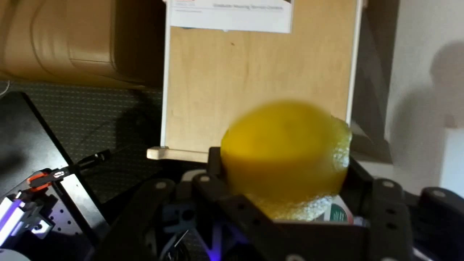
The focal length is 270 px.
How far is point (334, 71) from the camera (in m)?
0.481
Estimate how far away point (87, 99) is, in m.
1.300
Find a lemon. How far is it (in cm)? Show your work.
Location: (285, 142)
Edge pixels: (229, 127), (340, 187)
Size in pixels = √((340 − 229)² + (187 − 127)²) = 126 px
Actual size ≈ 6.6 cm
Distance from the camera = focal length × actual size / size in pixels = 270 × 6.6 / 126 = 14.1 cm
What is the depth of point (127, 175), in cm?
131.5
